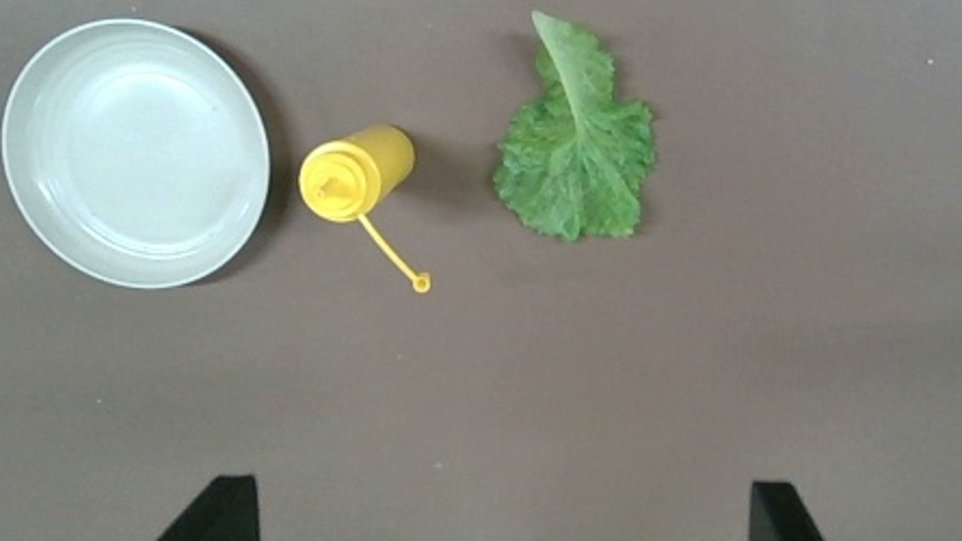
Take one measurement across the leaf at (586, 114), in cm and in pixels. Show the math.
Real size ≈ 14.1 cm
Endpoints: (557, 235), (603, 48)
Apparent size = √((603 − 557)² + (235 − 48)²) = 193 px
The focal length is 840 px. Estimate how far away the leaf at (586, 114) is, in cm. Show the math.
Distance = focal length × real size / apparent size = 840 × 14.1 / 193 = 61.4 cm
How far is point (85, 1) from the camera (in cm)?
61.3
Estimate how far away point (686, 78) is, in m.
0.61
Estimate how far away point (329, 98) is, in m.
0.62
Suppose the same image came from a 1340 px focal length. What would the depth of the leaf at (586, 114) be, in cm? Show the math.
Distance = focal length × real size / apparent size = 1340 × 14.1 / 193 = 97.9 cm
